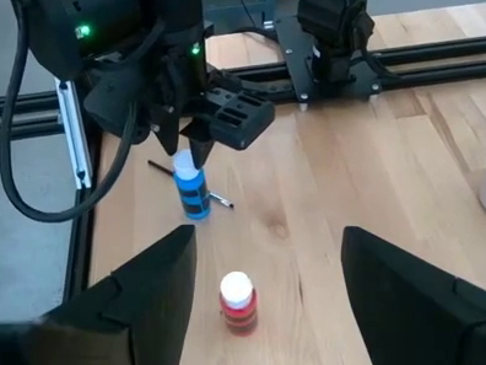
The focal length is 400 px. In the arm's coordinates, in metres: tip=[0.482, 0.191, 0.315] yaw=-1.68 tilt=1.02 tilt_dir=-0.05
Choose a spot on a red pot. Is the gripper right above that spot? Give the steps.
Red pot: pixel (236, 301)
Going straight down, the gripper lands: below the image
Error right in the image ≈ -0.031 m
Error up in the image ≈ 0.068 m
Image right, in the arm's axes = (cos(yaw), sin(yaw)) = (cos(-1.68), sin(-1.68)) = (-0.109, -0.994)
Image up, in the arm's axes = (-sin(yaw), cos(yaw)) = (0.994, -0.109)
Move = error right * image right + error up * image up = -0.031 * (-0.109, -0.994) + 0.068 * (0.994, -0.109) = (0.071, 0.023) m
Target = tip + move = (0.482, 0.191) + (0.071, 0.023) = (0.553, 0.214) m
Distance to move = sqrt(0.071^2 + 0.023^2) = 0.075 m
Lined up (within 0.02 m)? 0.075 >= 0.02, so no
